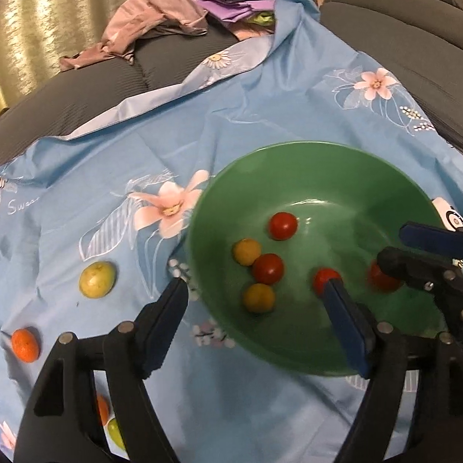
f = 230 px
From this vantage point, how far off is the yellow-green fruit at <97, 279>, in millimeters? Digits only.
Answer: 185
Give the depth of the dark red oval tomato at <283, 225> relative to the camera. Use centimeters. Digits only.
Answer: 22.6
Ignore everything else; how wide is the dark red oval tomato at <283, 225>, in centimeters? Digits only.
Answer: 3.0
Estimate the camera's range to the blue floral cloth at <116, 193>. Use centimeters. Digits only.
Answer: 28.7
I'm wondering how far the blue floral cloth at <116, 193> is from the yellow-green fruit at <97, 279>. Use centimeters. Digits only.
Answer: 15.0
